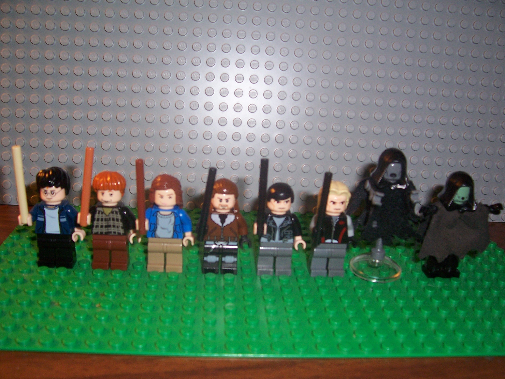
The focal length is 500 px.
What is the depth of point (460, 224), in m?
0.21
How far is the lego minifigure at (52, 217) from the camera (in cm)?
20.8
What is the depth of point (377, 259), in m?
0.22
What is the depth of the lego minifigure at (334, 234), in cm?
21.8
